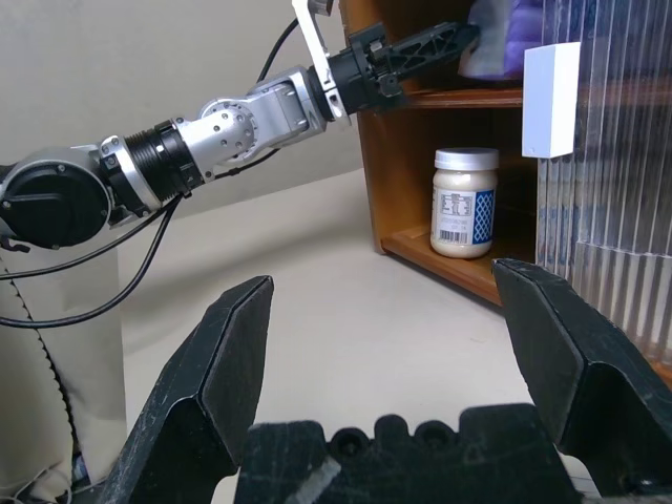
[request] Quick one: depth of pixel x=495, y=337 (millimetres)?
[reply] 294 mm
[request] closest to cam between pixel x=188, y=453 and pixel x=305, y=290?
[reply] pixel x=188, y=453
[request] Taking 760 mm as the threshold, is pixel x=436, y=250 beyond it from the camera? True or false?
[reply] false
